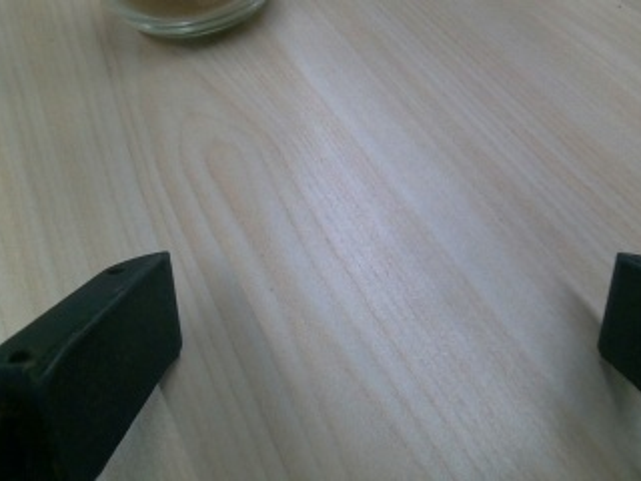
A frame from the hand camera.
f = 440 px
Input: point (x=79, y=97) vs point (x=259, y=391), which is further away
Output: point (x=79, y=97)
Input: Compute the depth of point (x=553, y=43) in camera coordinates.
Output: 11.1 cm
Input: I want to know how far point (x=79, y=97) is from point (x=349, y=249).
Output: 7.7 cm
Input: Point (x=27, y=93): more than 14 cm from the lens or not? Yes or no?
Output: no
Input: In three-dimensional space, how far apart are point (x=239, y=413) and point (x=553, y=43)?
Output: 11.7 cm
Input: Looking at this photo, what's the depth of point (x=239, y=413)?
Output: 7.4 cm
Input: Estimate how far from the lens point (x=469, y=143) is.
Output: 9.7 cm
